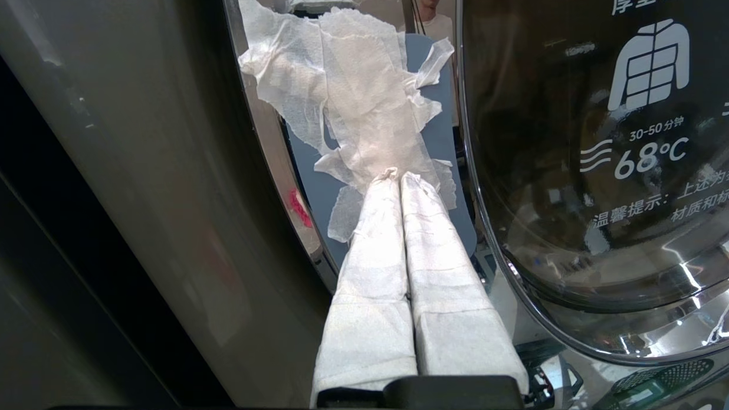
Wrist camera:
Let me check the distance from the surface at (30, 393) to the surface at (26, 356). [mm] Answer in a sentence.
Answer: The real-world distance between the surface at (30, 393) and the surface at (26, 356) is approximately 17 mm.
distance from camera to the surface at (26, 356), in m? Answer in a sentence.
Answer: From the viewpoint of this photo, the surface at (26, 356) is 0.172 m away.
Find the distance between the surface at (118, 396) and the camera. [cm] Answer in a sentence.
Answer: The distance between the lens and the surface at (118, 396) is 19.8 cm.
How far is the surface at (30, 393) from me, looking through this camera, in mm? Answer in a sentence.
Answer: The surface at (30, 393) is at a depth of 173 mm.
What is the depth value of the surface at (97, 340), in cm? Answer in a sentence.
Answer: From the viewpoint of this photo, the surface at (97, 340) is 19.4 cm away.
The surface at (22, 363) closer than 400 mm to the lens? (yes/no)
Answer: Yes
